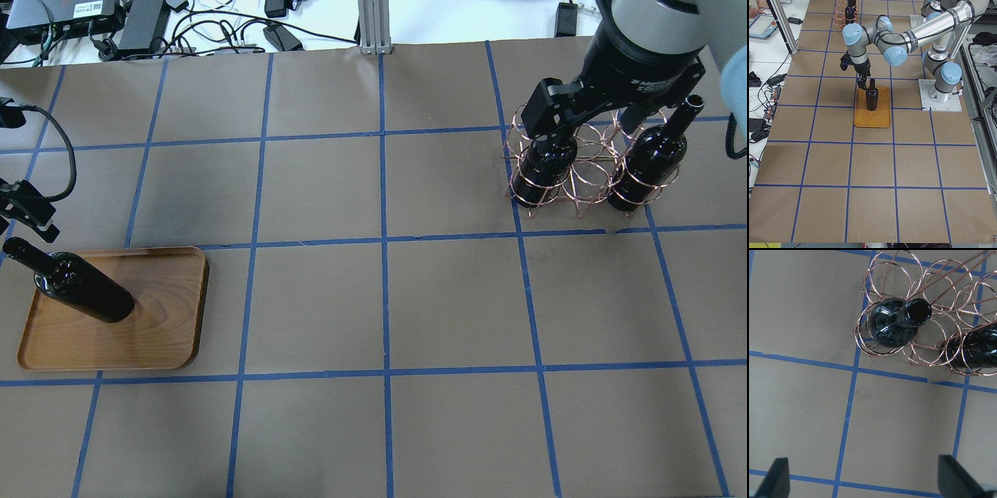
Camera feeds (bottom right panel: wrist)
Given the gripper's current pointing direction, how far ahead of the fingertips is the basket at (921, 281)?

approx. 32.8 centimetres

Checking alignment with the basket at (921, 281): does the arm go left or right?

right

